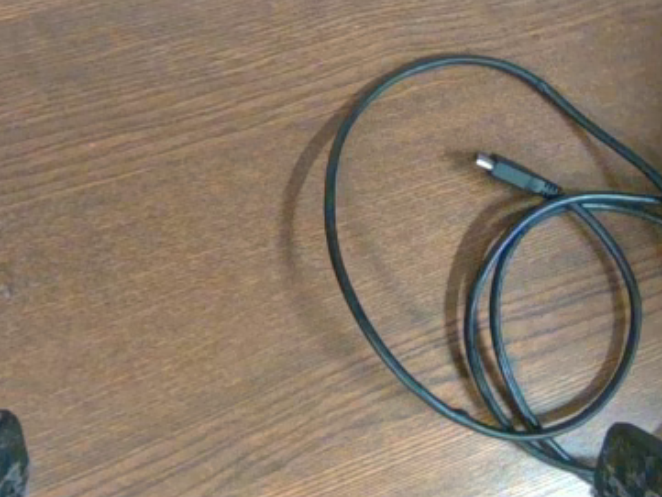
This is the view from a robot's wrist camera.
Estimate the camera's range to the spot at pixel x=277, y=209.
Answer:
324mm
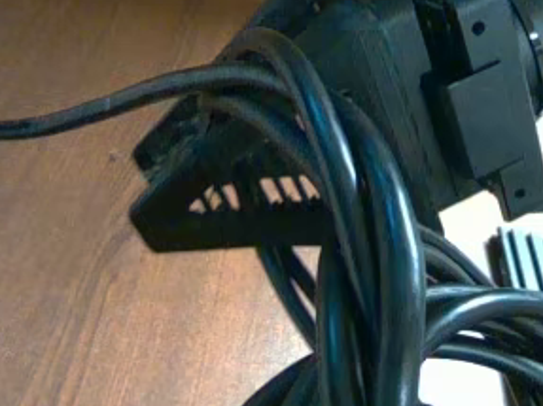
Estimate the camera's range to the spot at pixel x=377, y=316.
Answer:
90mm
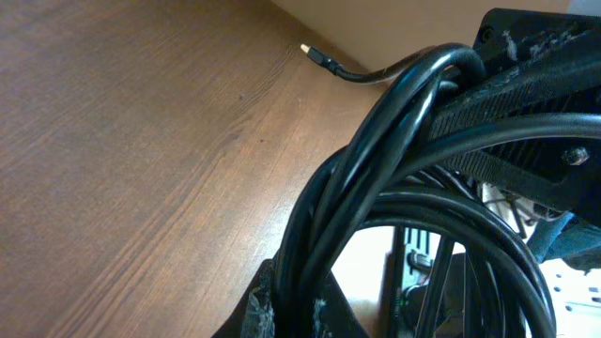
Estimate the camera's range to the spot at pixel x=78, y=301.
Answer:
289mm
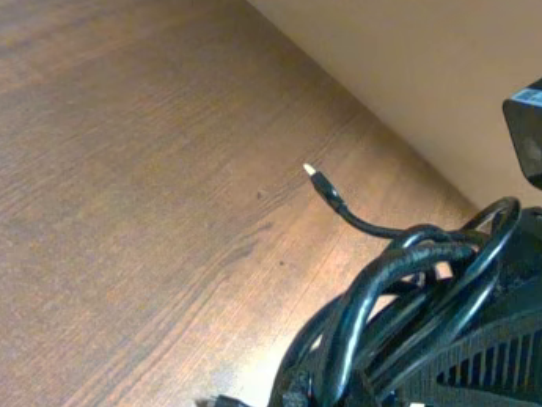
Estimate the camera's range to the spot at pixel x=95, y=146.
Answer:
535mm
